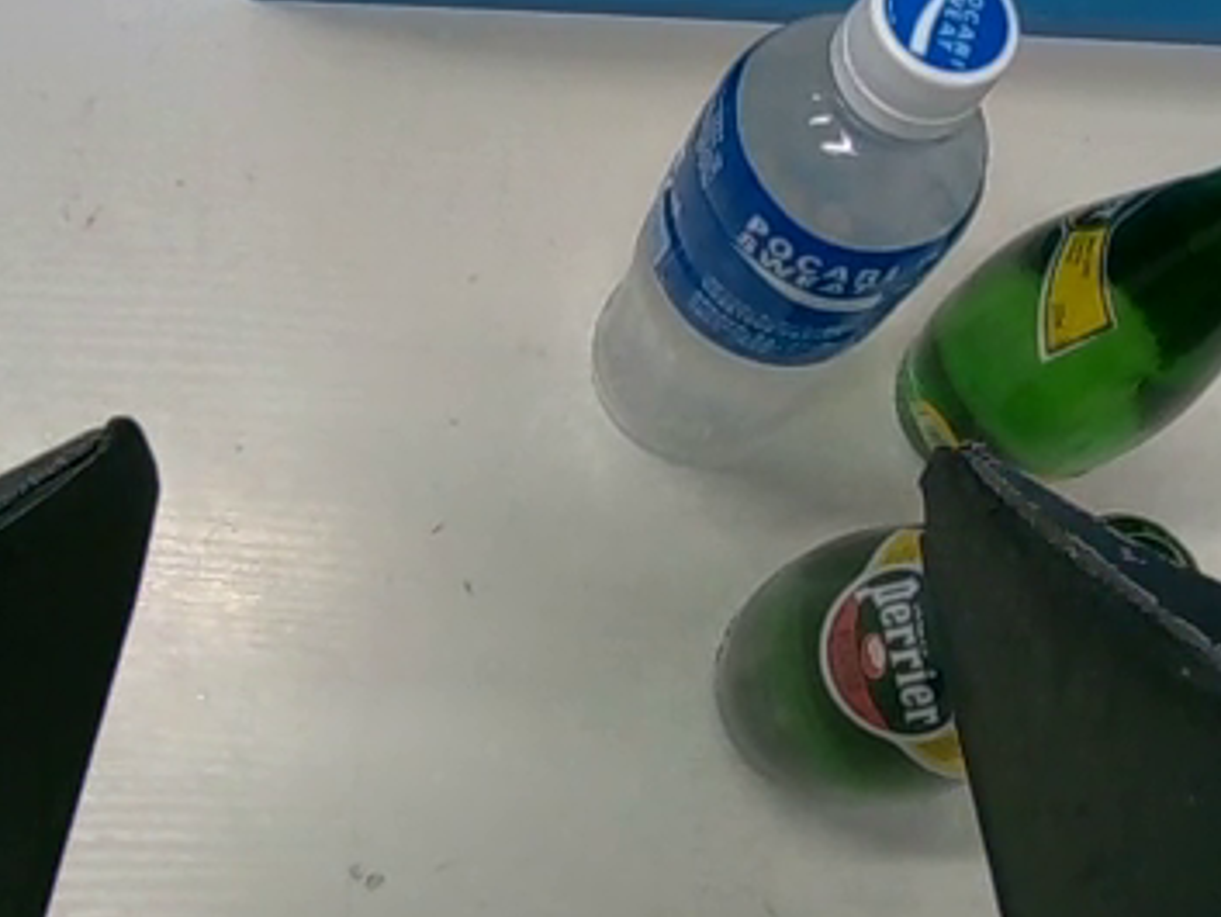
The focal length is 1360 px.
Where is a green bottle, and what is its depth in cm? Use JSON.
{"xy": [1101, 320], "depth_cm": 33.8}
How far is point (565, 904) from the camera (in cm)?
37.4
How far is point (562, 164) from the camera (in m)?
0.455
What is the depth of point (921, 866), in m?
0.394
